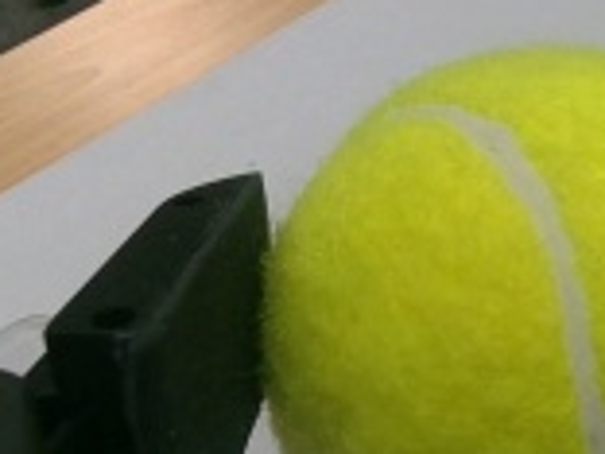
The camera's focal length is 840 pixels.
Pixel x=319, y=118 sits 36 cm from the camera.
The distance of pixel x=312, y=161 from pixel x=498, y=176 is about 28 cm.
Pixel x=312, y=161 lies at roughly 35 cm from the camera.
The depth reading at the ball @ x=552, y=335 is 6 cm.
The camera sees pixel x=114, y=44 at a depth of 45 cm.
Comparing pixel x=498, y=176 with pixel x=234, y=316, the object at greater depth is pixel x=234, y=316.
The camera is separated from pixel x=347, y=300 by 7 cm.
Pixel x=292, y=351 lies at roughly 8 cm from the camera.
